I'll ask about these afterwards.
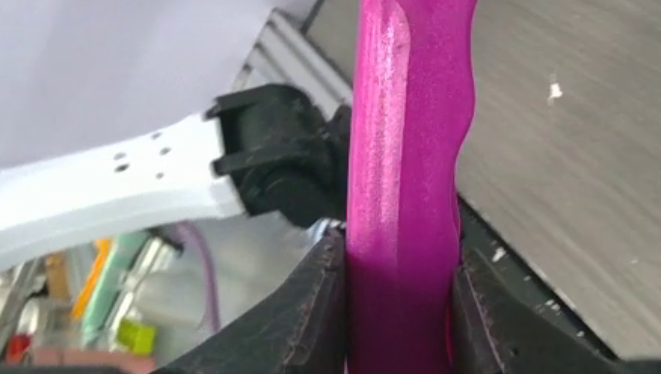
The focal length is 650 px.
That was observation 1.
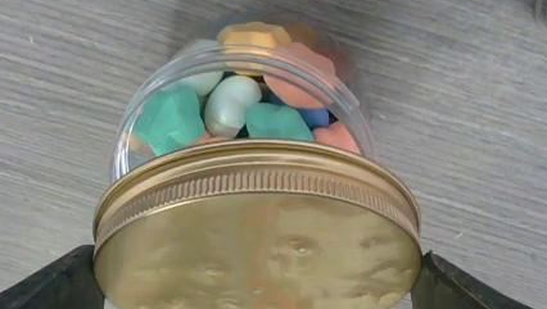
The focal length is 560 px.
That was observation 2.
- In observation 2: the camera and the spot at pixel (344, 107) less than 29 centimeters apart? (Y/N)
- Y
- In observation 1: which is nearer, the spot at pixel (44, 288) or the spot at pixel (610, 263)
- the spot at pixel (610, 263)
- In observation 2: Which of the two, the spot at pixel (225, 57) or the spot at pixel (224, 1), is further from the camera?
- the spot at pixel (224, 1)
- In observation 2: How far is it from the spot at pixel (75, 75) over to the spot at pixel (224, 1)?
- about 6.9 centimeters
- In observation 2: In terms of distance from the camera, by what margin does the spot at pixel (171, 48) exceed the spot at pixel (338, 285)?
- about 7.9 centimeters
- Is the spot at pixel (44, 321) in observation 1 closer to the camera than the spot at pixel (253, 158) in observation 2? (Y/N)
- N
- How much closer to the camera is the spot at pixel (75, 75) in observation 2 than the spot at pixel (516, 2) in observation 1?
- 24.7 centimeters
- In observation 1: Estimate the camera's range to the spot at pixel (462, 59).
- about 11.8 centimeters
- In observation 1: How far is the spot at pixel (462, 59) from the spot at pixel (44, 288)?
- about 124.7 centimeters
